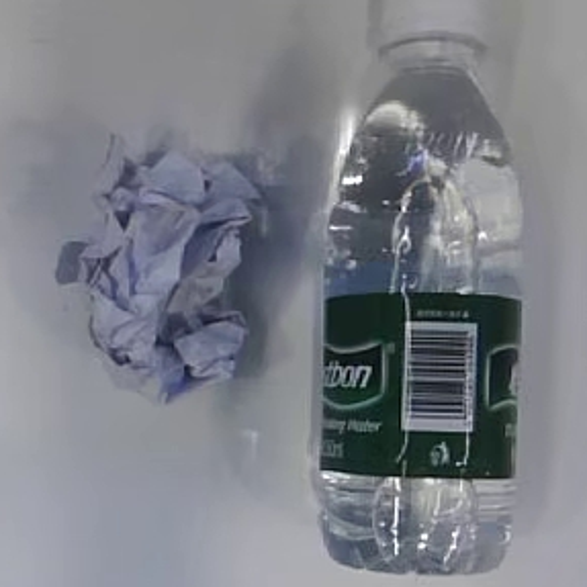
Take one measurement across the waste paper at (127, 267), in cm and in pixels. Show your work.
Real size ≈ 5.6 cm
Opposite edges: (59, 259), (229, 279)
Size in the image = √((229 − 59)² + (279 − 259)²) = 171 px
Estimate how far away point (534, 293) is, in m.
0.34
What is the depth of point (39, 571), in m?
0.35
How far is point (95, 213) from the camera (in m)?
0.35
